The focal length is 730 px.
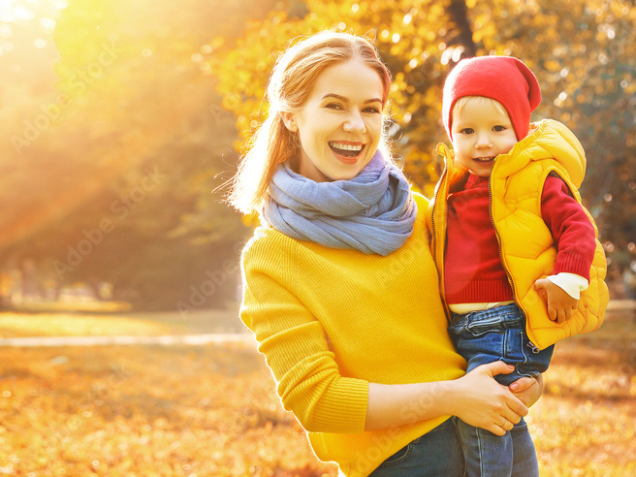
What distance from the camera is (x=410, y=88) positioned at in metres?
6.57

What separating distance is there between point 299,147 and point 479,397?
1013mm

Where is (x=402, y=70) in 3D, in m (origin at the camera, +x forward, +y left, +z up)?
(6.75, -0.79, 1.57)

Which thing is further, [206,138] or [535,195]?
[206,138]

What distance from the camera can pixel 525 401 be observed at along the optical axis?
7.20 ft

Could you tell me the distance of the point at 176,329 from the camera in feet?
73.5

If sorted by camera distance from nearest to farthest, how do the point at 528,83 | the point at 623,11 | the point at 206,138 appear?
the point at 528,83 → the point at 623,11 → the point at 206,138

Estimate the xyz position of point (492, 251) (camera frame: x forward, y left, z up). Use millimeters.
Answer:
(2297, -553, -41)

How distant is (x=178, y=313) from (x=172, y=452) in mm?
23261

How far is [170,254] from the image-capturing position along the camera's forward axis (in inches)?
1315

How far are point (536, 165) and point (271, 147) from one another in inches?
34.2

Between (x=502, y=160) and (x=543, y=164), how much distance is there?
0.42ft

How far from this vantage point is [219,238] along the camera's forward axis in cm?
2702

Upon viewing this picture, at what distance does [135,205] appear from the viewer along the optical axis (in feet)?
96.8

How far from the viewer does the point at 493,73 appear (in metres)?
2.39

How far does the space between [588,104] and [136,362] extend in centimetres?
969

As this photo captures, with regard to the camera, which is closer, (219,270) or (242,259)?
(242,259)

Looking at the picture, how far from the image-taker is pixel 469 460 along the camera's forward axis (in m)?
2.11

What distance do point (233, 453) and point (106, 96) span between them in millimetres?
16585

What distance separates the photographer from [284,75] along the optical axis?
92.0 inches

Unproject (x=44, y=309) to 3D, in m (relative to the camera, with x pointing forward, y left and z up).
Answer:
(34.51, 12.95, -3.36)

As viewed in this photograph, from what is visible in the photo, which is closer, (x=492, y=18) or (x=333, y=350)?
(x=333, y=350)

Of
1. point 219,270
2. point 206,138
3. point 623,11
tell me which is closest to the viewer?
point 623,11
